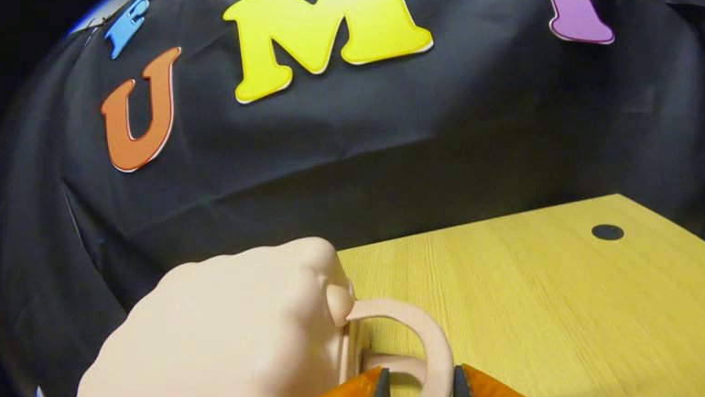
Estimate depth: the suitcase @ (211, 355). Answer in centimeters. Just the number.
12.8
Now find how far the spot at pixel (531, 143) is from the suitcase @ (211, 355). Answer in centimeters. Just the number.
48.1
Judging from the image, how far is the spot at pixel (269, 396) from the spot at pixel (566, 373), in centimeters? Just the number.
24.2
What depth would a depth sensor at the camera report for the spot at pixel (200, 243), in centimeters? Just the number.
56.1
How much extra distance from the camera does the spot at pixel (531, 143) have compared with the spot at pixel (475, 328), in centimeters? Just the number.
12.7
So how far away from us is the spot at pixel (524, 130) in this picture, in centimeters? Just the number.
37.9
Give me the depth of the spot at pixel (269, 396). Answer in centimeters. Just the number.
10.2
So how far away from us is the spot at pixel (566, 373) in this picture, in centimeters? Just the number.
15.5
